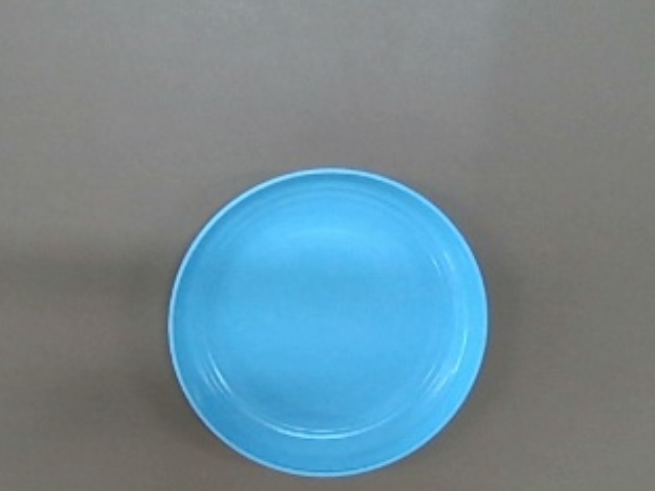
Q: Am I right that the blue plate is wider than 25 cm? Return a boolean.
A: False
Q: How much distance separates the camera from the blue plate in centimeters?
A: The blue plate is at a depth of 52.1 cm.
